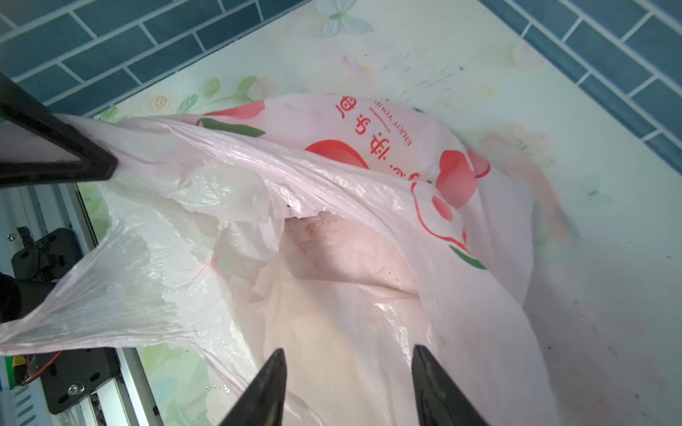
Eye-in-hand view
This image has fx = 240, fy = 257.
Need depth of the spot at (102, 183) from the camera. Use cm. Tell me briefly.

Maybe 14.2 cm.

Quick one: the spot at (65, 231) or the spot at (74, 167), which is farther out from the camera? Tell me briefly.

The spot at (65, 231).

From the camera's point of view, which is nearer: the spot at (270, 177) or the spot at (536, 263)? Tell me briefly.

It looks like the spot at (270, 177) is nearer.

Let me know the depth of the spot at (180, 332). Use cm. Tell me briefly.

Somewhere near 16.1 cm.

